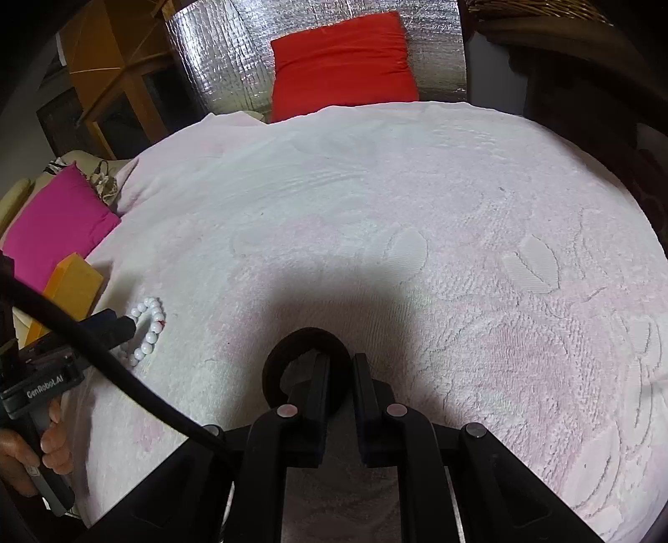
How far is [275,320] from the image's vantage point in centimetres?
15.0

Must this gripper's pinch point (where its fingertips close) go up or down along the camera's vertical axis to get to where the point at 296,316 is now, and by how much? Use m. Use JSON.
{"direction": "up", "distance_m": 0.023}

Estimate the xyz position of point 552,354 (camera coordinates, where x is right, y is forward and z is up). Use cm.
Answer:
(11.8, 10.1, -3.3)

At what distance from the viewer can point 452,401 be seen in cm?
10.5

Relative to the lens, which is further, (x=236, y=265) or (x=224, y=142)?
(x=224, y=142)

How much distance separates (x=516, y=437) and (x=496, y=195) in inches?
7.36

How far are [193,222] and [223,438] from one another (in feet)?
0.86

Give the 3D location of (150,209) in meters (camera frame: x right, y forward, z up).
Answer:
(-0.357, 0.373, 0.161)

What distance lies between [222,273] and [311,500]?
0.17 m

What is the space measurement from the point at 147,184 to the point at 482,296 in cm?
71.6

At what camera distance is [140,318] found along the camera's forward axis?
185 mm

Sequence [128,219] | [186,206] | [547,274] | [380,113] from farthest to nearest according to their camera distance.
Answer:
[128,219], [380,113], [186,206], [547,274]

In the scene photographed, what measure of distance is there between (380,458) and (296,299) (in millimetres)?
108

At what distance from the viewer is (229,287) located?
17.5cm

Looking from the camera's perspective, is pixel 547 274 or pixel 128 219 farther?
pixel 128 219

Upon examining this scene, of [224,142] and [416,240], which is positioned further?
[224,142]

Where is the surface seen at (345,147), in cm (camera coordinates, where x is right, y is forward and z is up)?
(0.9, 27.9, 18.0)

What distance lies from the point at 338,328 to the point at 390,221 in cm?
9.2

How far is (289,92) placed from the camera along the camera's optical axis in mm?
537

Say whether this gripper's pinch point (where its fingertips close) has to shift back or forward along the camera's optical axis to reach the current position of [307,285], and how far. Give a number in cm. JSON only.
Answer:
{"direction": "forward", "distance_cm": 3.2}

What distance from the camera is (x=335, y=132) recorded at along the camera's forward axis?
32.7 cm

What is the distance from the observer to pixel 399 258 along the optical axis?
0.16 meters

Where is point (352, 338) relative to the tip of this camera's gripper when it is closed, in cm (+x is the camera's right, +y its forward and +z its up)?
(0.7, 0.6, 1.3)

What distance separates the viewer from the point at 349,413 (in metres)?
0.11

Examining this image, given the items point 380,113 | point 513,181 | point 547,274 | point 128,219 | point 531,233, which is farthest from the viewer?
point 128,219

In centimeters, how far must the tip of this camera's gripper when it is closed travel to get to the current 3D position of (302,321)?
3.5

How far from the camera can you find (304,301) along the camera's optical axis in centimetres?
15.4
